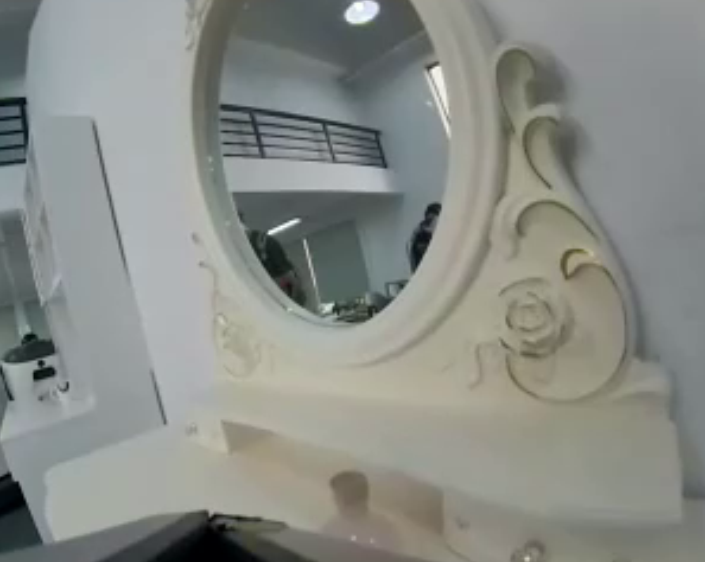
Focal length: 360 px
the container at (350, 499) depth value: 26.7 centimeters
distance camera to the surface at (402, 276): 45.0 centimeters
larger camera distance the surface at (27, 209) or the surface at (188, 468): the surface at (27, 209)
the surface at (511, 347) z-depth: 36.0 centimeters
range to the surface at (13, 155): 244.1 centimeters
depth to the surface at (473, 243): 37.1 centimeters
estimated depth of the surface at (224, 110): 61.2 centimeters
